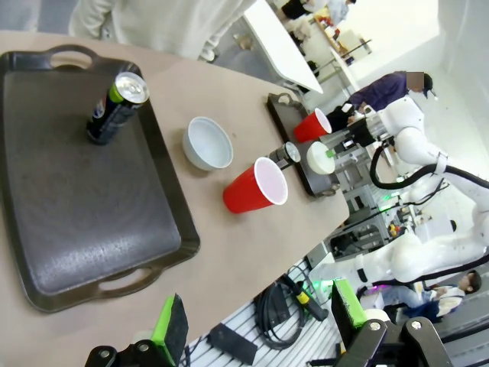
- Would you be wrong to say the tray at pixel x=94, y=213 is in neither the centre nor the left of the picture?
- Yes
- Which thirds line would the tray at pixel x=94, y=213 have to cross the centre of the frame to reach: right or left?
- Right
